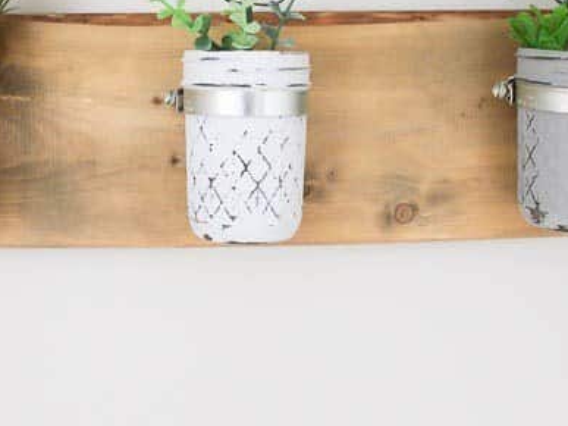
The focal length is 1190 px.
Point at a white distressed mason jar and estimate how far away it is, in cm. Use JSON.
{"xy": [245, 143], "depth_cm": 59.7}
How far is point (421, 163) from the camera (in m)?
0.682
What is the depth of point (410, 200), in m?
0.682
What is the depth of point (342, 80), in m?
0.675
